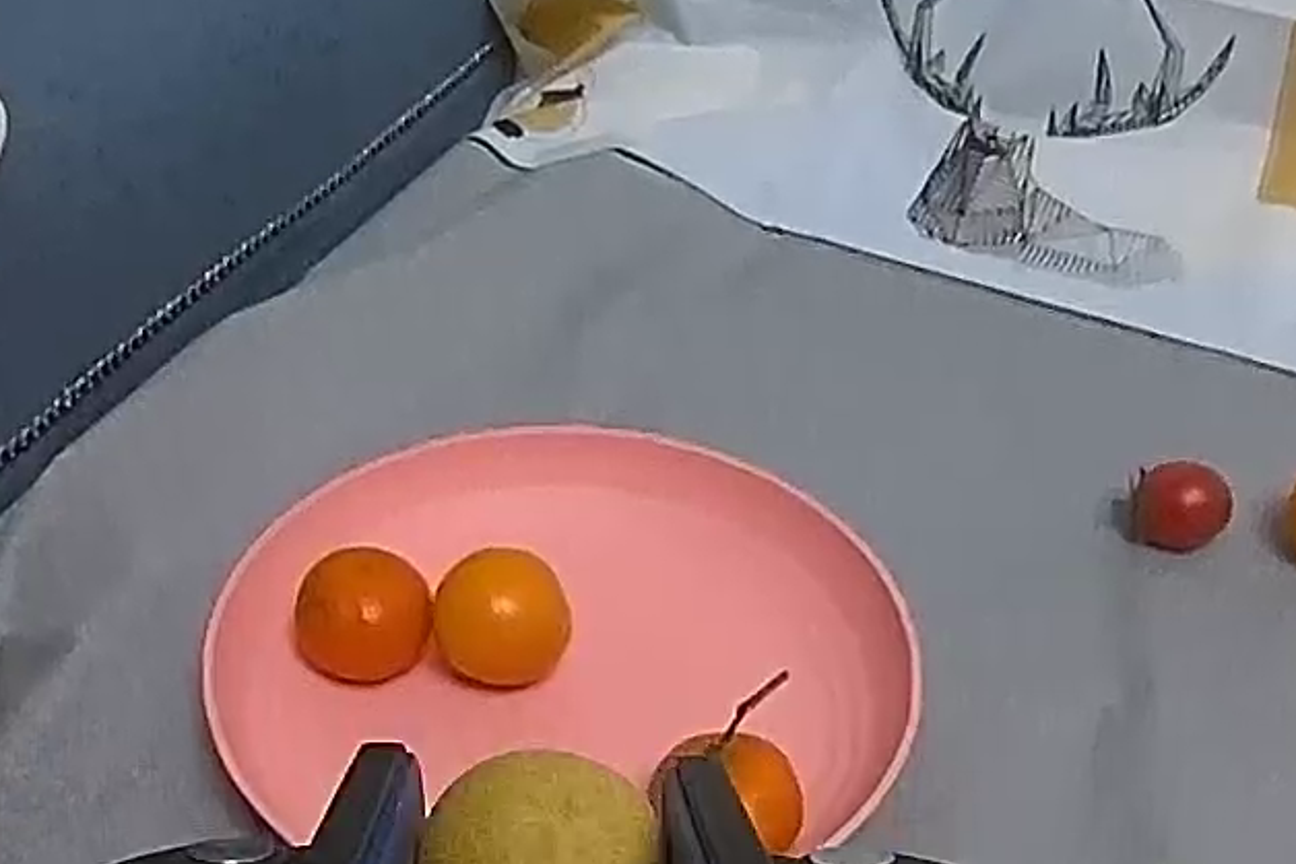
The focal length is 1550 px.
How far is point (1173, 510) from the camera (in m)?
0.489
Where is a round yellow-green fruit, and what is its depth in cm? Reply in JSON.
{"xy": [541, 846], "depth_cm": 12.2}
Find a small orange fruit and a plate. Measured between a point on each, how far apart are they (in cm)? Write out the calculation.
Small orange fruit: at (358, 605), depth ≈ 43.3 cm
Plate: at (702, 576), depth ≈ 47.3 cm
Difference in the image plane ≈ 10.1 cm
Depth difference = 47.3 - 43.3 = 4.0 cm
Total distance = √(difference in the image plane² + depth difference²) = √(10.1² + 4.0²) = 10.9 cm
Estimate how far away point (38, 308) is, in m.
0.483
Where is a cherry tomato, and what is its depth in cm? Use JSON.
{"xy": [1183, 502], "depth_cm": 48.8}
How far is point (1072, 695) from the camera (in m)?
0.443
